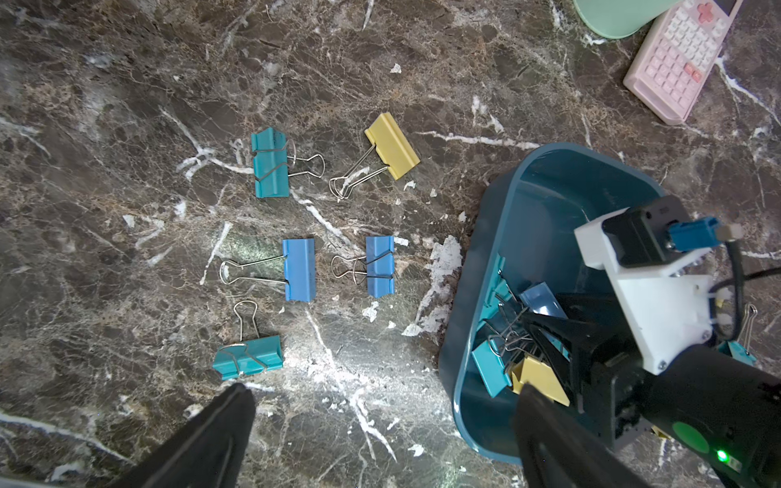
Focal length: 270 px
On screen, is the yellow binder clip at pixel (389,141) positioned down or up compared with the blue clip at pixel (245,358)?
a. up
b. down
a
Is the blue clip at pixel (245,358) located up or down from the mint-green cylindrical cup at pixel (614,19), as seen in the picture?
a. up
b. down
b
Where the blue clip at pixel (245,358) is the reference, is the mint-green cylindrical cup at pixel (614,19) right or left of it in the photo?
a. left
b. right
b
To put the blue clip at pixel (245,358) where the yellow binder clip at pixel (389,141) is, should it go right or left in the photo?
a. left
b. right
b
